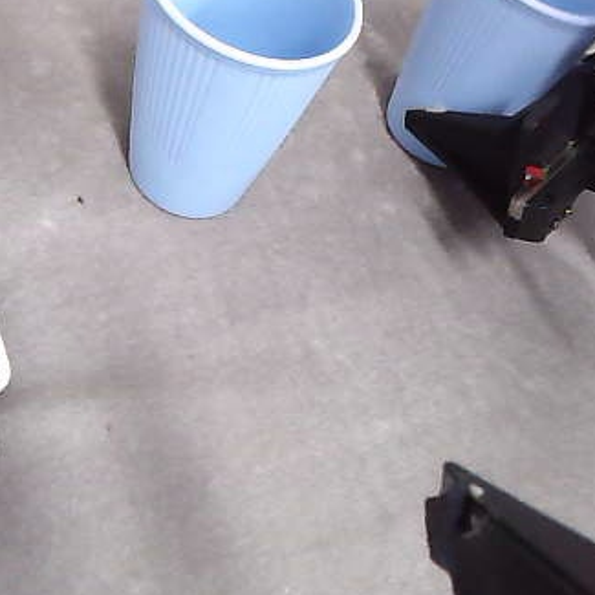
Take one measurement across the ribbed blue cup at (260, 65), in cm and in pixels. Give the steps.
Physical size ≈ 7.4 cm
Opposite edges: (135, 55), (331, 71)
Apparent size = sqrt((331 - 135)^2 + (71 - 55)^2) = 197 px
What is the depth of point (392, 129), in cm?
43.6
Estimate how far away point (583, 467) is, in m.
0.37
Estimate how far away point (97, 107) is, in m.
0.40
